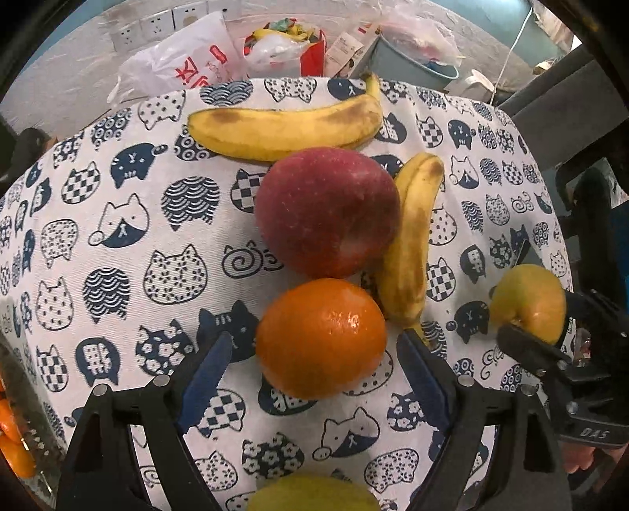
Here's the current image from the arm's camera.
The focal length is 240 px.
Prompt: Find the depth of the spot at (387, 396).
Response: 15 cm

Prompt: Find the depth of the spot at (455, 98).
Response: 20 cm

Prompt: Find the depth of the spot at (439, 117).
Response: 18 cm

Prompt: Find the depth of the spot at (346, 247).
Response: 11 cm

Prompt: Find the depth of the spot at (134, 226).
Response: 12 cm

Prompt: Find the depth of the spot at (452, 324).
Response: 17 cm

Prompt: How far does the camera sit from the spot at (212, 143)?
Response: 12 cm

